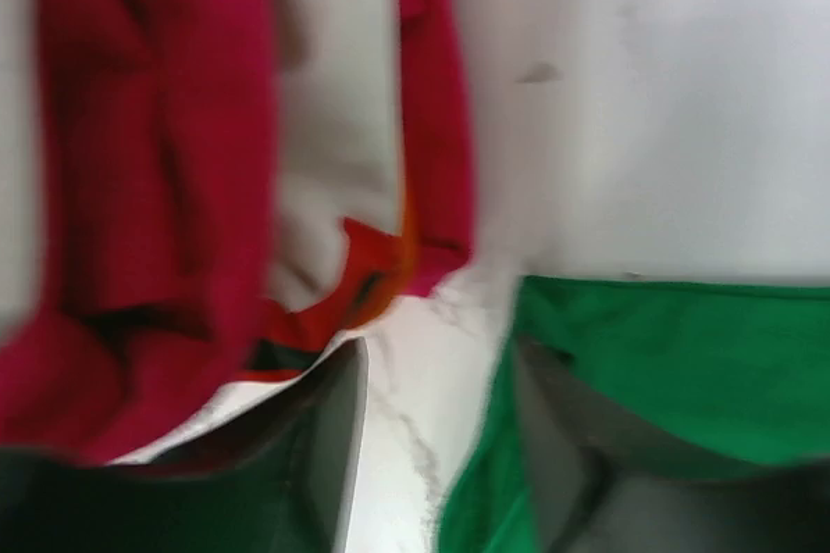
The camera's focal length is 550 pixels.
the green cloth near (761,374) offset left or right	Right: 8 cm.
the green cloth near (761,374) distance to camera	14 cm.
